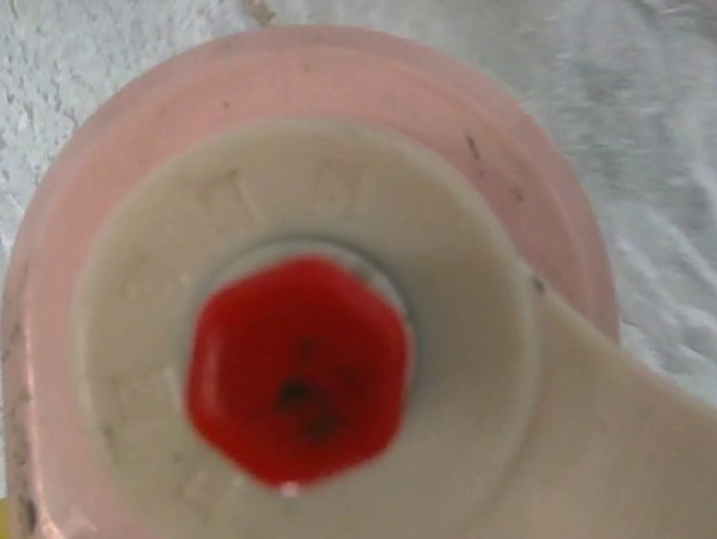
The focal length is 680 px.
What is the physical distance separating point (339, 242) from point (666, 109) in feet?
0.451

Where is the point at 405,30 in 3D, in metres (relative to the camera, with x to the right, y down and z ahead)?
(0.012, -0.062, 0.174)

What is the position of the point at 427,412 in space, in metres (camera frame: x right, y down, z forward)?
(0.005, 0.011, 0.052)

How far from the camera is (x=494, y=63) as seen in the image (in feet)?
0.556

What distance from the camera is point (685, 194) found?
15.9cm

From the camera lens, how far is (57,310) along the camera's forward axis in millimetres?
59

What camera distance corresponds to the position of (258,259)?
0.175 ft

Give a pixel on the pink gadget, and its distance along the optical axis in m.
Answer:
[315, 356], 0.050 m

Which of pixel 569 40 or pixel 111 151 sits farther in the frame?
pixel 569 40

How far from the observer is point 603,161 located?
0.162 metres

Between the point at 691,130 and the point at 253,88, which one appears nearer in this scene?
the point at 253,88

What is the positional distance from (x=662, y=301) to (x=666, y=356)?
1.2cm

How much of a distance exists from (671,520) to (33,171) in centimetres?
17.6

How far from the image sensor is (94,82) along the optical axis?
0.597ft

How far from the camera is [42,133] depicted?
181 mm

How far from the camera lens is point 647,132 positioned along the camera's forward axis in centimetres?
16.2
